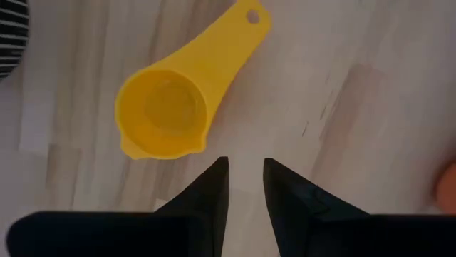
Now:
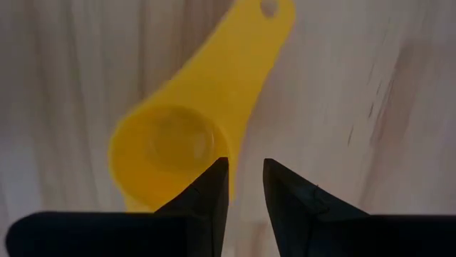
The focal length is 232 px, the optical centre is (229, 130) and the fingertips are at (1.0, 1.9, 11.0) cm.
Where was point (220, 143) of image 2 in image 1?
[202, 110]
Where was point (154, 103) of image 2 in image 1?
[159, 68]
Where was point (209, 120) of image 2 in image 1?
[197, 89]
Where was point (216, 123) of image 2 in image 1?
[201, 93]
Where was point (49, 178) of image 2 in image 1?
[61, 122]
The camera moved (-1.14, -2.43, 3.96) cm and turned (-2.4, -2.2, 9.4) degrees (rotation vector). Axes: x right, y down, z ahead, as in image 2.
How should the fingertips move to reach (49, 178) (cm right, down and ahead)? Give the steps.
Match in image 1: (61, 122)
Lens distortion: small
With the camera's turn undone = (61, 122) rotated by (2.4, 2.2, -9.4) degrees = (74, 139)
Disparity in y = 139 - 178 = -39 px
Pixels from centre = 139 - 130 = 9 px
Depth = (focal length · move down - pixels from centre · move ahead) / disparity = (232 · (-2.43) - 9 · 3.96) / (-39) = (-563.76 - 35.64) / (-39) = -599.4 / (-39) = 15.4 cm
Right of the camera ≈ -12.2 cm
Down from the camera ≈ 3.2 cm
From the fingertips = (right, down, depth) - fingertips = (-12.2, 3.2, 15.4) - (1.0, 1.9, 11.0) = (-13.2, 1.3, 4.4) cm
Between the fingers? no
